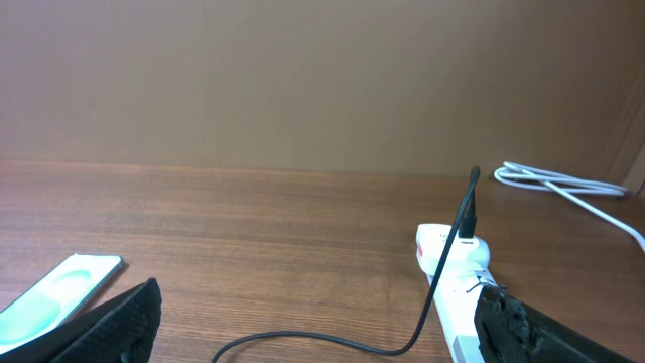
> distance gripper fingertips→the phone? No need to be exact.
Looks like 38 cm.
